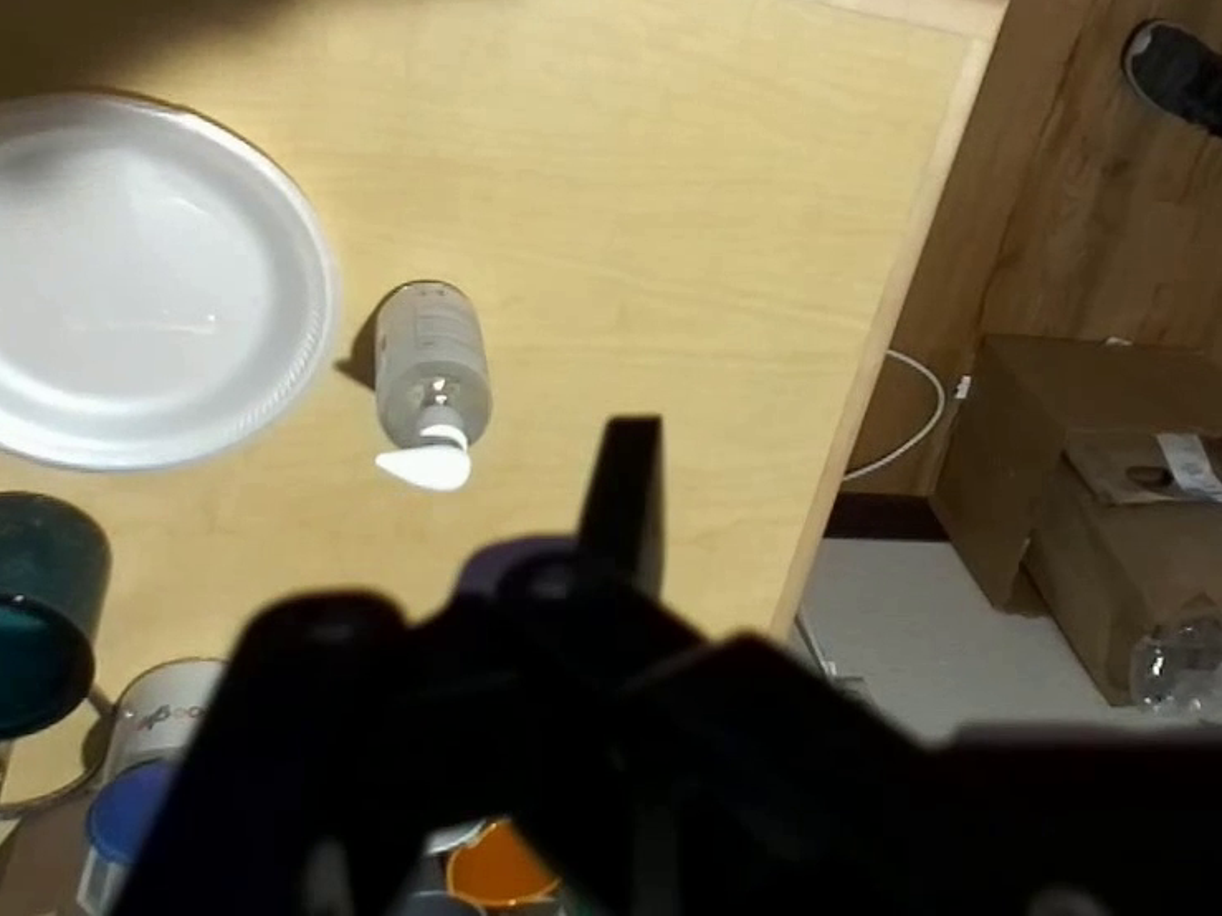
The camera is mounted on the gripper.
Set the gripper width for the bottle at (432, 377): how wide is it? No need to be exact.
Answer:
6 centimeters
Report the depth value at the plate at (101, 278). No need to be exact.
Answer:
63 centimeters
